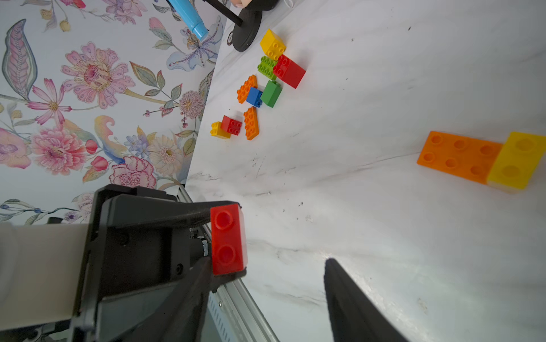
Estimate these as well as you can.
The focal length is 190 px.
Which side of the small yellow lego brick at pixel column 272, row 44, left or right in the image, would need padding to protect it from a sideways knock against the orange brick at pixel column 459, row 156?
Right.
If a fog effect that thickens with distance were added to this image, which of the small yellow lego brick at pixel column 272, row 44 or the orange brick at pixel column 459, row 156 would stay more clearly visible?
The orange brick.
Dragging a cursor across the photo from the left edge to the right edge, which would it pass first, the orange brick at pixel column 459, row 156 or the small yellow lego brick at pixel column 272, row 44?
The small yellow lego brick.
If this photo were flipped upside down, would the orange brick at pixel column 459, row 156 appear above the small yellow lego brick at pixel column 272, row 44?
Yes.
